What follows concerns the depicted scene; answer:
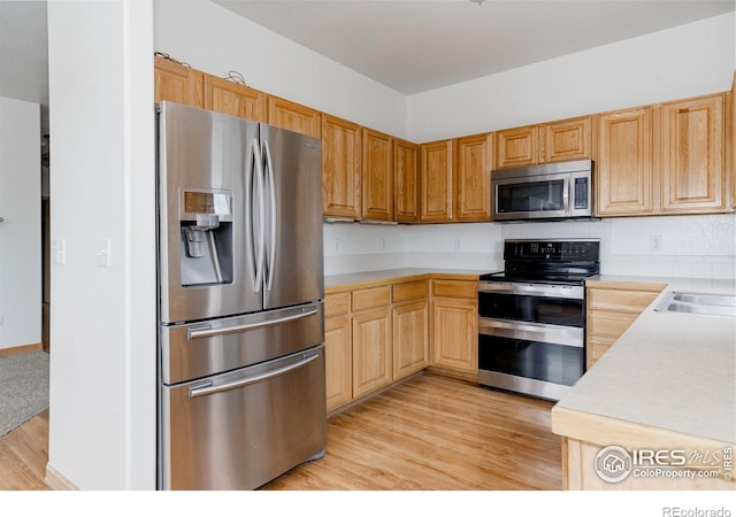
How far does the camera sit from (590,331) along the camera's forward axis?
2988 mm

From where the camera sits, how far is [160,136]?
68.4 inches

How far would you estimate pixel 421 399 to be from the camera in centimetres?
327

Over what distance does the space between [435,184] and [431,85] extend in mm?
1047

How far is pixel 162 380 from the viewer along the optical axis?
175cm

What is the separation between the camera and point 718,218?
9.98 ft

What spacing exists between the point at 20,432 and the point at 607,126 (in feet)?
14.3

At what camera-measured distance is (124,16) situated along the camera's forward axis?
5.44 feet

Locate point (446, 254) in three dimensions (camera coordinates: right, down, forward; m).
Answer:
(0.76, -0.04, 4.32)

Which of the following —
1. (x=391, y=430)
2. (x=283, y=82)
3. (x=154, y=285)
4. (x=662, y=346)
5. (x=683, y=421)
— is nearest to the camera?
(x=683, y=421)

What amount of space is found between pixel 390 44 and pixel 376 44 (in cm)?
11

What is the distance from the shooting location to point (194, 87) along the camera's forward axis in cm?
232

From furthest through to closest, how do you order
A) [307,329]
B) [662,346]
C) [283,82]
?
[283,82] → [307,329] → [662,346]

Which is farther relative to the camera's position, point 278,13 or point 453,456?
point 278,13

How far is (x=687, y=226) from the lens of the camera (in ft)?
10.4

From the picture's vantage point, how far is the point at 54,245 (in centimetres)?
213

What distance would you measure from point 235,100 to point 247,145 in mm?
713

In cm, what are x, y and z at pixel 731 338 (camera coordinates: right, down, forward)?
(94, 21, 115)

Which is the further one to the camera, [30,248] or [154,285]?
[30,248]

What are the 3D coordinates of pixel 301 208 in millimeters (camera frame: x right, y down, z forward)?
(-333, -252, 2248)

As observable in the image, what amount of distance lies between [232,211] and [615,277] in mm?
2729

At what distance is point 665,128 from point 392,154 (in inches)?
76.9

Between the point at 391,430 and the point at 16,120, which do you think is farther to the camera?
the point at 16,120
